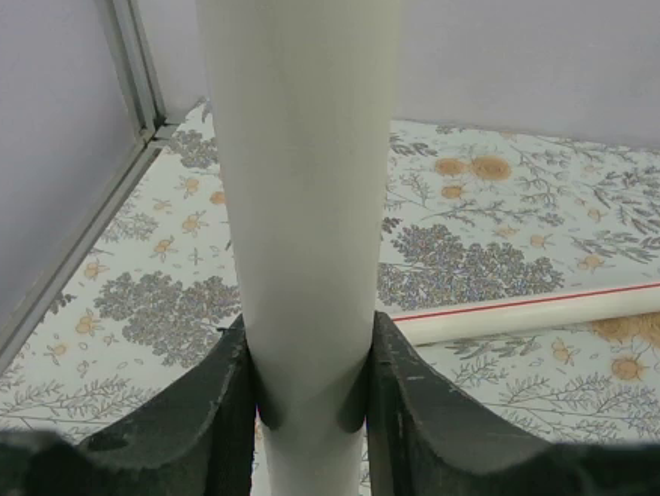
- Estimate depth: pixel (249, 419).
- 4.5 in
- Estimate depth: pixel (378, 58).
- 2.7 in
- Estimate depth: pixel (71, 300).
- 18.6 in
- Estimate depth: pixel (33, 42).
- 20.0 in
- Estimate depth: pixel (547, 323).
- 17.5 in
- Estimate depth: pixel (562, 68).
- 22.6 in
